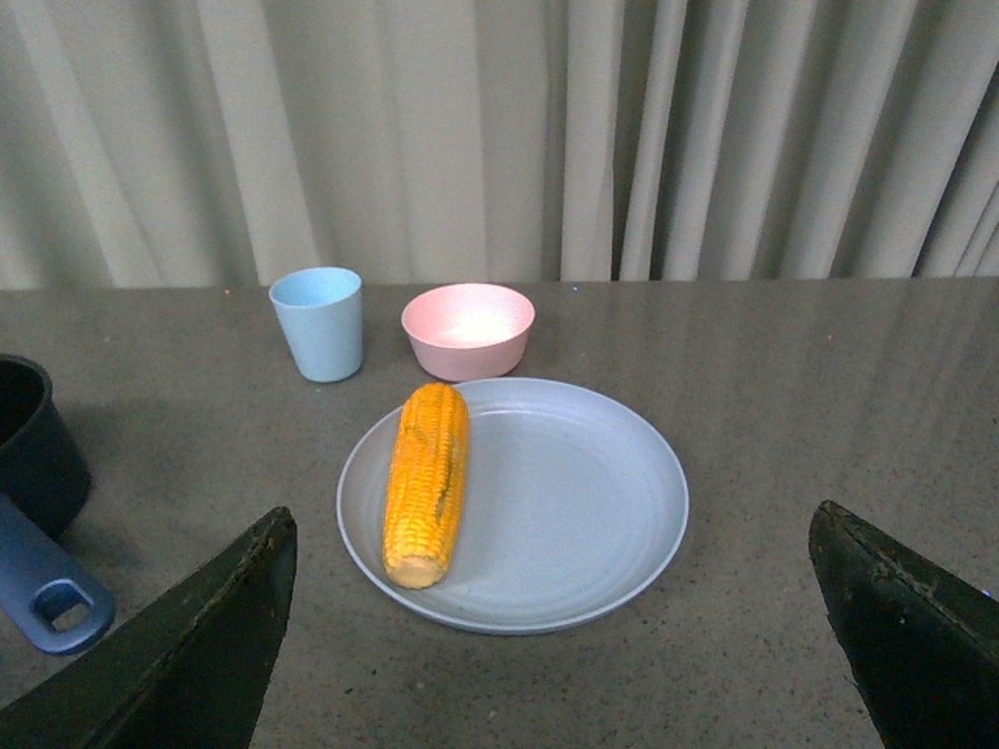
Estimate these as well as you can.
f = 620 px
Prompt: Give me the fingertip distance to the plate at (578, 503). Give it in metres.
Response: 0.323 metres.

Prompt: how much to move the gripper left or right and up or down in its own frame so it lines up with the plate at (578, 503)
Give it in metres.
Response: You'd move 0.043 metres right and 0.208 metres down.

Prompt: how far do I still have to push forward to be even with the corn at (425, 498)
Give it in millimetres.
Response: 206 millimetres in the pointing direction.

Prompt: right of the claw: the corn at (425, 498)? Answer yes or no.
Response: No.

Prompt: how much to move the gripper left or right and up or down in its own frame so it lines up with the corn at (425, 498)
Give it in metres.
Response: It's 0.052 metres left and 0.172 metres down in the gripper's frame.

